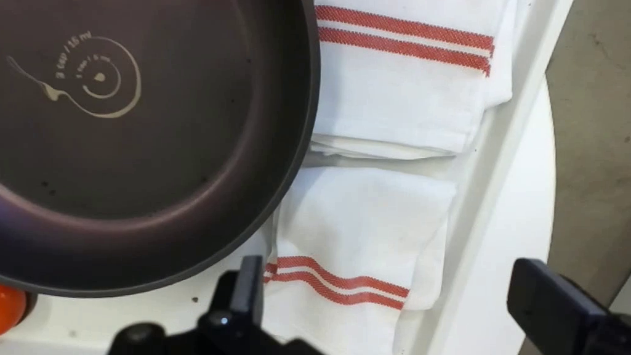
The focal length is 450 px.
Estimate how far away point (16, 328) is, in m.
0.399
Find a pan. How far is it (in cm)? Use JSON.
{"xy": [111, 114], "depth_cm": 35.5}
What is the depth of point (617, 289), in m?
1.492
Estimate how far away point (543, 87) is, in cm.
38.7
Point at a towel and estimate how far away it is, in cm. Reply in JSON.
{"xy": [361, 214], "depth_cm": 37.6}
